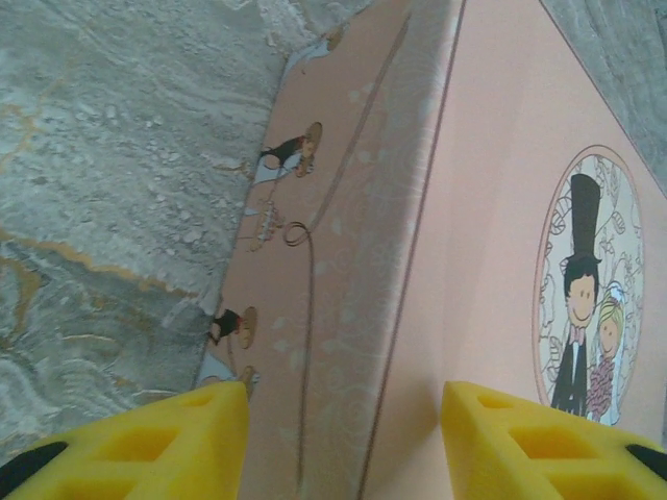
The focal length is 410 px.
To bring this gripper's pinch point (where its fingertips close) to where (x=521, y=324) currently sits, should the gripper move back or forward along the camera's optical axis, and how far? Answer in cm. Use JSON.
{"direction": "forward", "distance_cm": 2.7}

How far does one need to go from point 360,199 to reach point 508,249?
4.7 cm

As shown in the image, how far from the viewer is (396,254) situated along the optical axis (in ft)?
0.286

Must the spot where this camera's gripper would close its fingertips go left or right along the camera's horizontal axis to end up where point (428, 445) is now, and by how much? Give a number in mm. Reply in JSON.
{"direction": "right", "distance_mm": 20}

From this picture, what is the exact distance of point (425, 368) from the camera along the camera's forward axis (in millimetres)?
89

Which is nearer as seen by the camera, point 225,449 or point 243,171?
point 225,449

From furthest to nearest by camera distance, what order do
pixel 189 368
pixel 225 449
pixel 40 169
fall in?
1. pixel 189 368
2. pixel 40 169
3. pixel 225 449

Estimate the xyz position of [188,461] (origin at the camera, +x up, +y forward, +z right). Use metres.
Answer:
(-0.032, 0.062, -0.022)

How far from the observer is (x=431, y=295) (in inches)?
3.62

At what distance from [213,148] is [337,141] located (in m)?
0.053

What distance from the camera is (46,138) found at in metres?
0.114

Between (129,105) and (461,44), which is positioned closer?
(461,44)

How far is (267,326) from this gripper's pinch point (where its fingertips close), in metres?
0.033

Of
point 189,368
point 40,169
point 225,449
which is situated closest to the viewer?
point 225,449

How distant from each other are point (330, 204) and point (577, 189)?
3.78 inches

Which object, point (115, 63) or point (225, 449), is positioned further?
point (115, 63)

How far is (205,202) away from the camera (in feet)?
0.475

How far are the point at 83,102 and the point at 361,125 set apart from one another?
0.271 ft

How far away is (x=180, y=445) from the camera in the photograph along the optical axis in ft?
0.211

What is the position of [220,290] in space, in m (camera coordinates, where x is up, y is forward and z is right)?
(-0.015, 0.150, -0.041)

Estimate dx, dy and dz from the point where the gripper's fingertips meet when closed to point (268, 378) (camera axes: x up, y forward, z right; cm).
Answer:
(0.1, 1.4, -1.8)

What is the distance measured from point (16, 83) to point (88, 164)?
26 mm

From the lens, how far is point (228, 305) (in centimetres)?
14.0

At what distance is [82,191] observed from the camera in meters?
0.121

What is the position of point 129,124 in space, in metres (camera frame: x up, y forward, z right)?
(0.040, 0.128, -0.064)

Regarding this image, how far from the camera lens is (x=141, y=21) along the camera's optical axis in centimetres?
12.9

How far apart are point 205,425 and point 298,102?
10.9 cm
